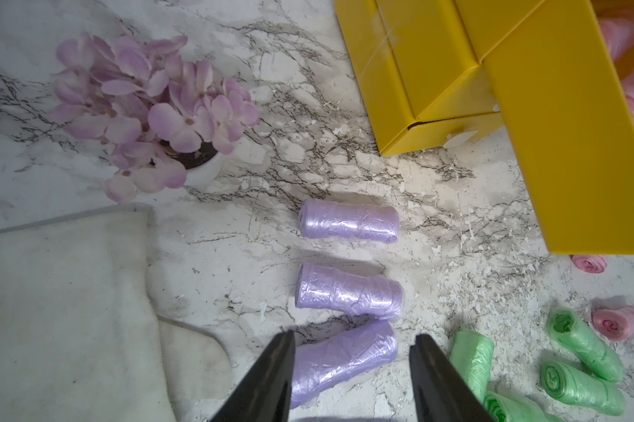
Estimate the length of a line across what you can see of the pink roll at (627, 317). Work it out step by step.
Physical size ≈ 4.7 cm
Edge pixels: (626, 306), (630, 338)
Apparent size = √((630 − 626)² + (338 − 306)²) = 32 px
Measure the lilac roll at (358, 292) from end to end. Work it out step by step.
Physical size ≈ 10.0 cm
Edge pixels: (297, 284), (403, 299)
Apparent size = √((403 − 297)² + (299 − 284)²) = 107 px
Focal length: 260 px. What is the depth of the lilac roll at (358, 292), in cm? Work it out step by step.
Distance from the camera = focal length × physical size / apparent size = 260 × 10.0 / 107 = 24.3 cm
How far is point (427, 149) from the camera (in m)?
0.341
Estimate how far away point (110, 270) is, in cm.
18.8
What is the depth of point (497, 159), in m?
0.385
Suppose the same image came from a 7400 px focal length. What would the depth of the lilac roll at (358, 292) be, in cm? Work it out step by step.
Distance from the camera = focal length × physical size / apparent size = 7400 × 10.0 / 107 = 691.6 cm
